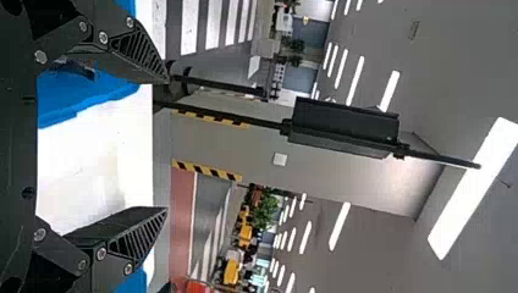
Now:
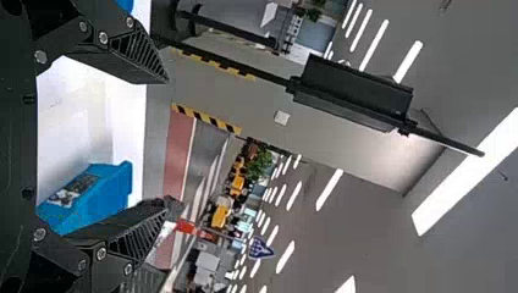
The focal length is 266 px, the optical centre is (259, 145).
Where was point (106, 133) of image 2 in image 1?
[119, 194]
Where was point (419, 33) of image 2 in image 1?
[395, 62]
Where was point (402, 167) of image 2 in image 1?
[407, 191]
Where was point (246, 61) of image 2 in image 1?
[238, 111]
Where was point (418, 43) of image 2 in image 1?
[395, 73]
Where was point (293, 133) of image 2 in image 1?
[292, 172]
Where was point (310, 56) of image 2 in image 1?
[298, 99]
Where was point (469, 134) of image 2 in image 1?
[462, 149]
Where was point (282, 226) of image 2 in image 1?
[298, 273]
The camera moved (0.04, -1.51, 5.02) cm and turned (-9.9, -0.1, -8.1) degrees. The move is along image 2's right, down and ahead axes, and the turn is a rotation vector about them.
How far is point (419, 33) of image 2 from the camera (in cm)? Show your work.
Same point in image 1: (395, 62)
Lens distortion: small
Corrected for the turn = (395, 62) rotated by (9.9, 0.1, 8.1) degrees = (419, 30)
Disparity in y = 30 - 33 = -3 px, too small to triangulate
Depth by eye ≈ 399.3 cm
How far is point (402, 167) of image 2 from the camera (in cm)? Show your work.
Same point in image 1: (407, 191)
Lens distortion: small
Corrected for the turn = (407, 191) rotated by (9.9, 0.1, 8.1) degrees = (400, 165)
Disparity in x = 400 - 402 = -2 px, too small to triangulate
Depth by eye ≈ 265.8 cm
